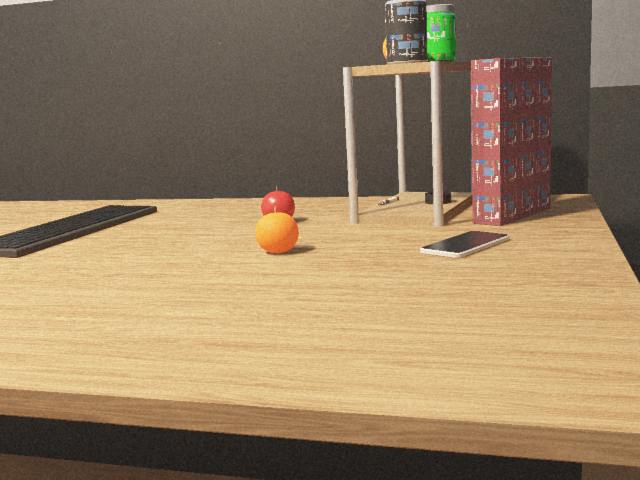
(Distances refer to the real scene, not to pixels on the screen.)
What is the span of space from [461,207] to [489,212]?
0.168 m

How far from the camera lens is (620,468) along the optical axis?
6.893 feet

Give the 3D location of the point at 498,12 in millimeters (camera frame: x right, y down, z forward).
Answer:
(419, -534, 1698)

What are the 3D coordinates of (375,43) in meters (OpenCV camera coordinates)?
(0.137, -0.486, 1.789)

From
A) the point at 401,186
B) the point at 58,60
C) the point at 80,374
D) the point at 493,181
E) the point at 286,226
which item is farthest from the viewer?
the point at 58,60

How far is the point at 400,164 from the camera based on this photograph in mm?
1580

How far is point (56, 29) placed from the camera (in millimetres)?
2013

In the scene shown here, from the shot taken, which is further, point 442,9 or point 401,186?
point 401,186

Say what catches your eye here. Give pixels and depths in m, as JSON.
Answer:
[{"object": "keyboard", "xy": [69, 229], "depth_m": 1.359}, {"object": "phone", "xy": [464, 244], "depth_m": 1.093}]

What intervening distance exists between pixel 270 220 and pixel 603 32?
3866 mm

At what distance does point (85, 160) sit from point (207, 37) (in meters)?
0.517

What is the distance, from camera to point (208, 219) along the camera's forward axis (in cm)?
148.1

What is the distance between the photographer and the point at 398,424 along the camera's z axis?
56.8 cm

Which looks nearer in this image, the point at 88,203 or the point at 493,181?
the point at 493,181

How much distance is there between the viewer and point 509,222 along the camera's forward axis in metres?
1.273

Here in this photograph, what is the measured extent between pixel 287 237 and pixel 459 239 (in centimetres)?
26.8

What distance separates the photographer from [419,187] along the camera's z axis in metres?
1.836

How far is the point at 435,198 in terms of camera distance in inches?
49.91
